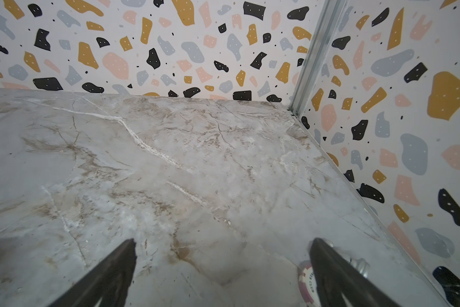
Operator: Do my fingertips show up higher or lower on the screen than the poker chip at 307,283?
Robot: The fingertips are higher in the frame.
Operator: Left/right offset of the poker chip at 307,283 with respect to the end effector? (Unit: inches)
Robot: 3.4 inches right, more or less.
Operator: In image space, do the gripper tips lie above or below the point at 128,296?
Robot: In the frame, the gripper tips are above the point at 128,296.
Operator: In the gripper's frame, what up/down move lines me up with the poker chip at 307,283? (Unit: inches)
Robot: Go 4.3 inches down.
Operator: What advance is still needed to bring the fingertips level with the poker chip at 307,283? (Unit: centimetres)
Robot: 4.1 centimetres ahead.
